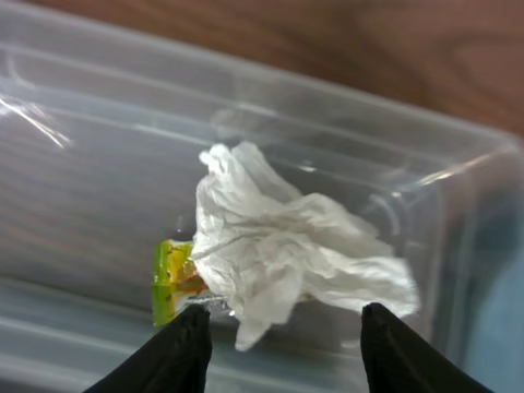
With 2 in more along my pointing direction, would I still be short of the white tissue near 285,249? Yes.
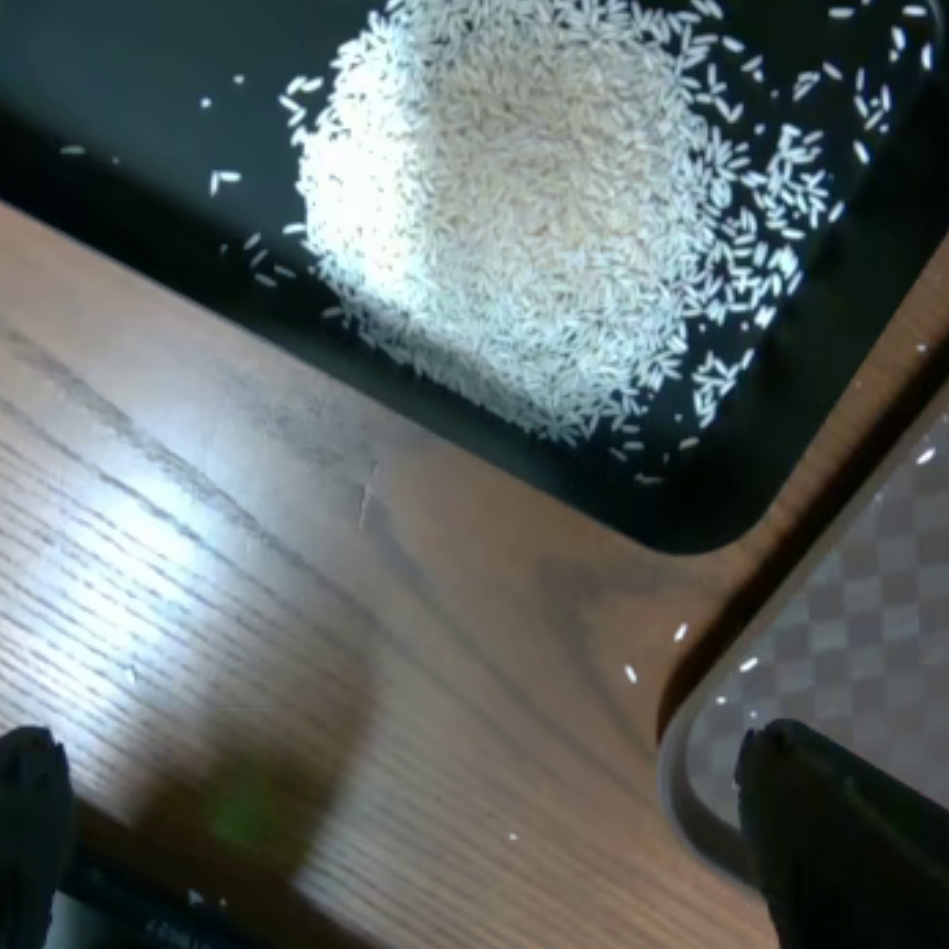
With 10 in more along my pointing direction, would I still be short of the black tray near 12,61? No.
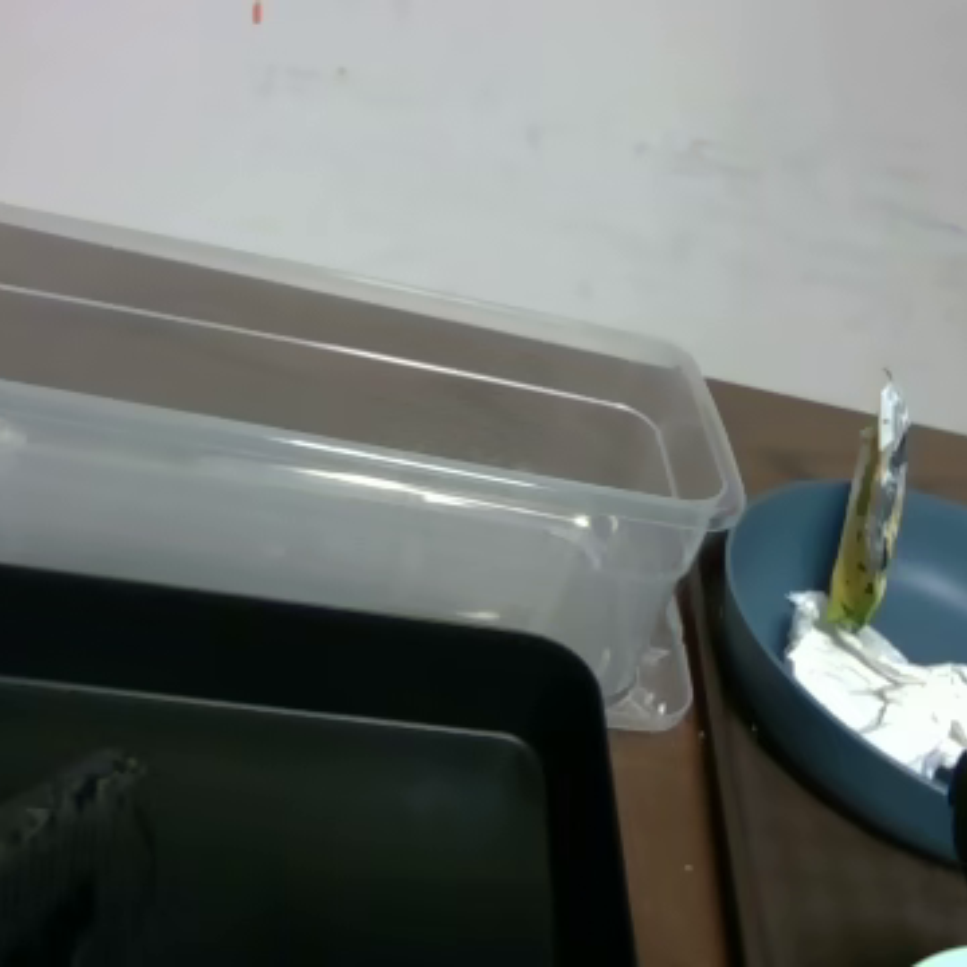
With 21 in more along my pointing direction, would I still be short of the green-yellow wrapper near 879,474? No.
